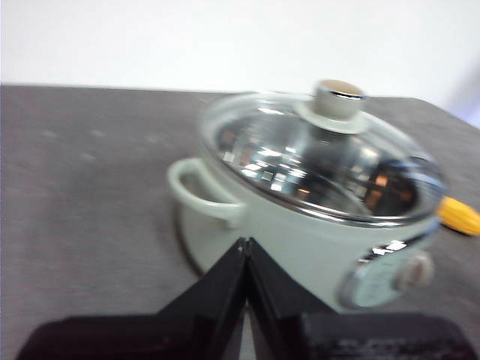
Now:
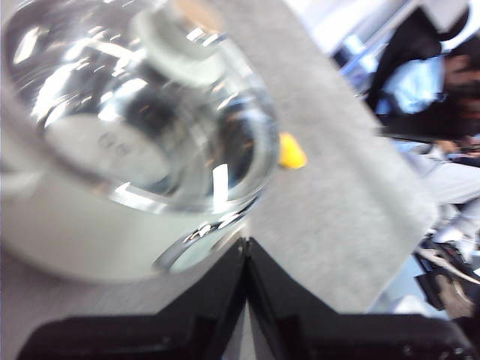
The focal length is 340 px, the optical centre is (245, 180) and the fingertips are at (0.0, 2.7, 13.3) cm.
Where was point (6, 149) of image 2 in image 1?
[223, 190]
